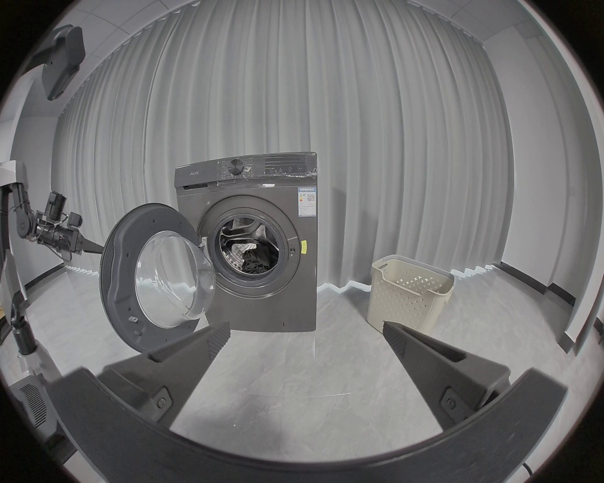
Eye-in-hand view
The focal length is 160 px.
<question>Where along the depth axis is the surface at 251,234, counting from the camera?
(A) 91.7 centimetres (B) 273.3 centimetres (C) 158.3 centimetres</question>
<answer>A</answer>
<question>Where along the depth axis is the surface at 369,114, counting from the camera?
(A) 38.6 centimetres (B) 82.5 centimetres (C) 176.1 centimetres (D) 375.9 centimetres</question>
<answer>B</answer>
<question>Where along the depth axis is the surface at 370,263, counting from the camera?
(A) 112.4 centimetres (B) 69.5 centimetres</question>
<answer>A</answer>
